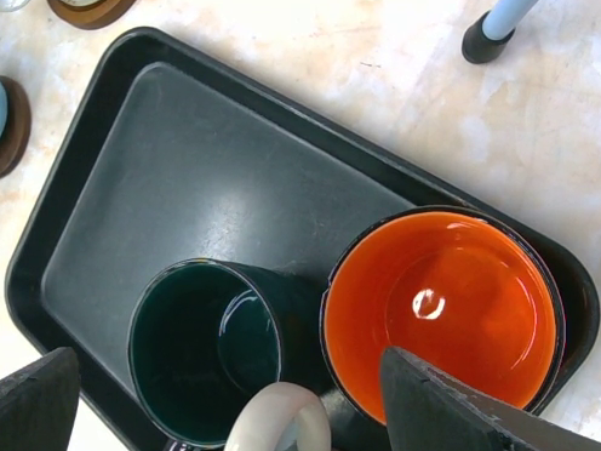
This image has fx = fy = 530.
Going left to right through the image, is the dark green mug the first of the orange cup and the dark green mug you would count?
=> yes
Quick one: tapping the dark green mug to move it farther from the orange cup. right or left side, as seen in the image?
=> right
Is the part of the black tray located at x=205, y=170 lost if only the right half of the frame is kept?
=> yes
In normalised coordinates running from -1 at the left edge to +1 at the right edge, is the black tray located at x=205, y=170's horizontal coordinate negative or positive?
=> negative
